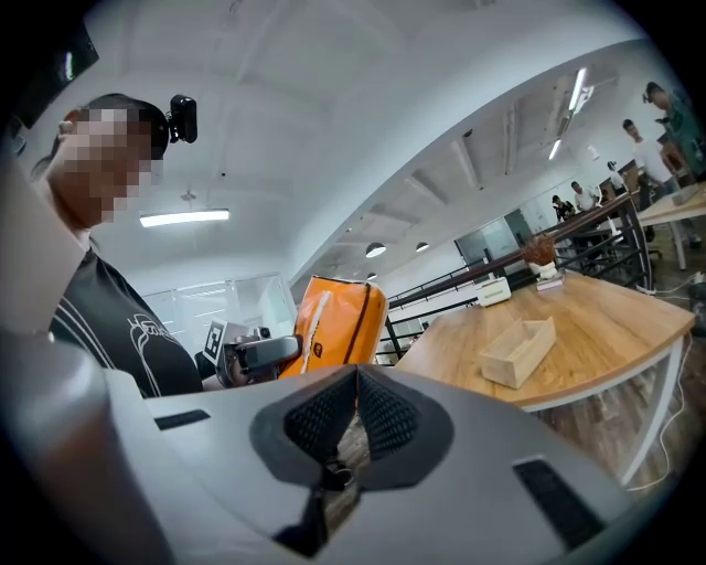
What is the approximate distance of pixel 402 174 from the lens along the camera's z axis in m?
1.58

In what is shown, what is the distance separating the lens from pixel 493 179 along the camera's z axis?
417.9cm

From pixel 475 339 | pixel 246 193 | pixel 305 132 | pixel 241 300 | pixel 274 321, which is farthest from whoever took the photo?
pixel 274 321

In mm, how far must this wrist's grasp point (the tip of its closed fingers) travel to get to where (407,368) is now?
696

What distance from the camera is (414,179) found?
12.431 ft

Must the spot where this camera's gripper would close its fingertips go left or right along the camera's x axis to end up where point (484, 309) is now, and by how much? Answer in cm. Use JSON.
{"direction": "right", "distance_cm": 83.9}

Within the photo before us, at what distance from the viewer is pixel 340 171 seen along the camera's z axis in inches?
82.80

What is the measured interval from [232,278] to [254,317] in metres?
0.89

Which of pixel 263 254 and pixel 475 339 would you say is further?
pixel 263 254

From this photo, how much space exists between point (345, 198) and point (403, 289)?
588.3cm

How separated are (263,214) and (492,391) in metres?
3.95

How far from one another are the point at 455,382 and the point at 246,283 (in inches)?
145.77

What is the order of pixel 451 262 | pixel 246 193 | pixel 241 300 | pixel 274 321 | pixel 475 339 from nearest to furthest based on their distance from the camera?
pixel 475 339
pixel 246 193
pixel 241 300
pixel 274 321
pixel 451 262

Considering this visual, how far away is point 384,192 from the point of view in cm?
181.1

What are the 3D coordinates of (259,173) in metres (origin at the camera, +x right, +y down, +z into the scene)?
(-1.648, -1.920, 2.391)

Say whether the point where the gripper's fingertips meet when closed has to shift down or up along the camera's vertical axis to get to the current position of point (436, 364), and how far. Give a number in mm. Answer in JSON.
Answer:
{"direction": "down", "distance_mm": 272}

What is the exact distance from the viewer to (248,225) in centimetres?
313.7

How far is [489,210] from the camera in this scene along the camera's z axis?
4.72 metres

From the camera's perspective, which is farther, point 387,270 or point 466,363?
point 387,270

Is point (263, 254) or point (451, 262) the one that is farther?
point (451, 262)

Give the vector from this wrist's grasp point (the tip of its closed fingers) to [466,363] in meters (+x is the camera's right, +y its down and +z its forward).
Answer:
(0.401, 0.230, 0.381)

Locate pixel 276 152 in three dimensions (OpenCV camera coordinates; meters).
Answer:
(-1.263, -2.129, 2.169)

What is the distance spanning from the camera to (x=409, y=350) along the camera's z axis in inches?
34.15

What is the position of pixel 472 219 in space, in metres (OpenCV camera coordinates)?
(4.465, -2.408, 5.260)

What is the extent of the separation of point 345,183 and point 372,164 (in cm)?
46.9

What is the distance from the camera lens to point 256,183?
8.288 ft

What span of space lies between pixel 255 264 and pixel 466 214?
7.04 m
